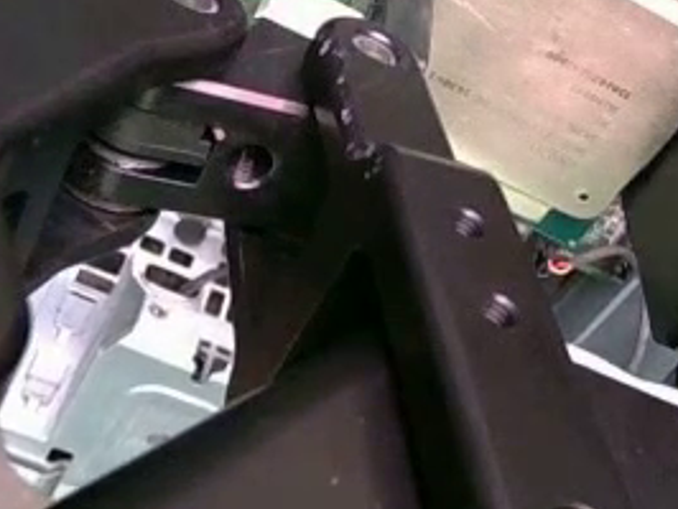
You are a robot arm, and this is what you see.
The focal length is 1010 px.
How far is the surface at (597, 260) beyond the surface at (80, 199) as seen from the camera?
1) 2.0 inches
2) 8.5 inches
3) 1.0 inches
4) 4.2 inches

2)

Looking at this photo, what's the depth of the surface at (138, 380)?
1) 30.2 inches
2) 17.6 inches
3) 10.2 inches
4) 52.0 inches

3)

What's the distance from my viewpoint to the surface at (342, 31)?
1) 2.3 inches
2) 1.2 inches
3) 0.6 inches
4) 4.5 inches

4)

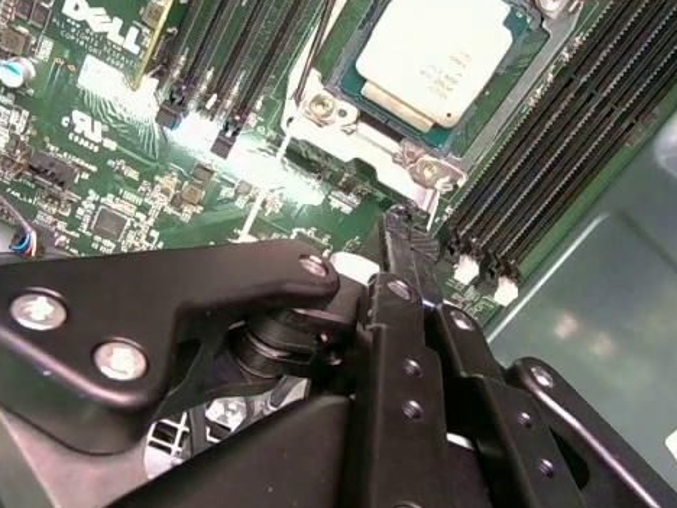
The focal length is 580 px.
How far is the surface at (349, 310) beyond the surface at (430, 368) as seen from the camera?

0.8 inches

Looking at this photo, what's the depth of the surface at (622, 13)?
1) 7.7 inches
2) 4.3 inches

1)

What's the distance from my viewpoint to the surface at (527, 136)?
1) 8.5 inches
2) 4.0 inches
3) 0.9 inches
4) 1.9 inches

1)

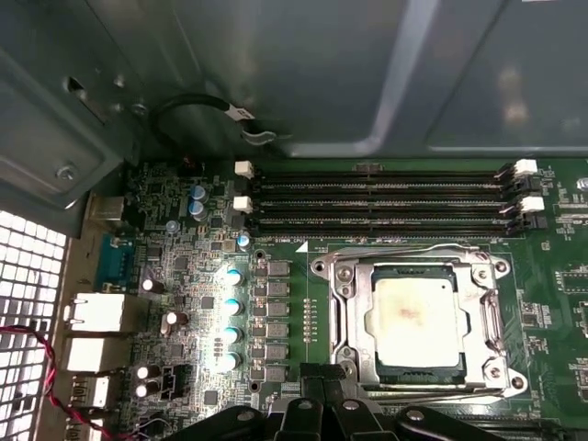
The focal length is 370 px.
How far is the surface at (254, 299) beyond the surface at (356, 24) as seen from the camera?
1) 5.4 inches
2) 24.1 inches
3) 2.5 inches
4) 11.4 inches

3)

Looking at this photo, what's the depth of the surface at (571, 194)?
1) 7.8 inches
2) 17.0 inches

1)

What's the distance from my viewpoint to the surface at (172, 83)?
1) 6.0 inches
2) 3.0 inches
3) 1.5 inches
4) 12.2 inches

1)

